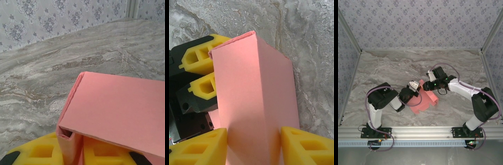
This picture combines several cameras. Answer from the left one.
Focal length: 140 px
Q1. how should the end effector move to reach the paper box near (x=127, y=110), relative to itself
A. left 0.023 metres, then down 0.036 metres, then back 0.019 metres
B. right 0.023 metres, then up 0.036 metres, then back 0.019 metres
C. left 0.023 metres, then up 0.036 metres, then back 0.019 metres
D. right 0.023 metres, then down 0.036 metres, then back 0.019 metres
A1. B. right 0.023 metres, then up 0.036 metres, then back 0.019 metres

